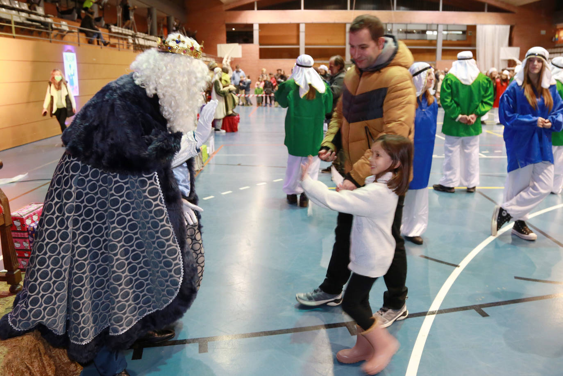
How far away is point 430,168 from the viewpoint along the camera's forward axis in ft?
13.4

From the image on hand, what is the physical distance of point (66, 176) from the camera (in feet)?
6.49

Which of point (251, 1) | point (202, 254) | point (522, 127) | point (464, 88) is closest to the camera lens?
point (202, 254)

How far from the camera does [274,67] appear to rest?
1178 inches

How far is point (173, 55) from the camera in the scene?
2131 mm

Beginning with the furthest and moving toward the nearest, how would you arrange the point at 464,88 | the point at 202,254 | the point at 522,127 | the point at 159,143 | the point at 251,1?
the point at 251,1, the point at 464,88, the point at 522,127, the point at 202,254, the point at 159,143

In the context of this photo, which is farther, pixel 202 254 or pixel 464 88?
pixel 464 88

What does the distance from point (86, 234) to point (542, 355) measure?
8.53 feet

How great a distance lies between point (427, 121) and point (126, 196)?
9.68 ft

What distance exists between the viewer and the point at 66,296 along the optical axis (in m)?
2.02

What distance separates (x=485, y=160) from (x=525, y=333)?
20.4 feet

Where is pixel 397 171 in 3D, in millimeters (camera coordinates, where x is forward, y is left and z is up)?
(2262, -596, 83)

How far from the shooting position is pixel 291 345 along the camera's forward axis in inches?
106

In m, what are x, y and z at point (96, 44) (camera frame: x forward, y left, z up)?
(15.10, 6.36, 4.92)

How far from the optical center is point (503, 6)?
2925 cm

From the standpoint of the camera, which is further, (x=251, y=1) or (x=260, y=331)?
(x=251, y=1)

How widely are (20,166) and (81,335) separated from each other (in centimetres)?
679

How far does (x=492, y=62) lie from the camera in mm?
30156

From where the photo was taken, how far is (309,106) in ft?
17.0

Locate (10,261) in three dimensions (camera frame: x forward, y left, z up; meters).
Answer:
(2.61, 1.61, -0.43)

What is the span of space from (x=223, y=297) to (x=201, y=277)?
0.70 metres

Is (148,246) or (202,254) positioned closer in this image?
(148,246)

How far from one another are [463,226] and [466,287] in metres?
1.54
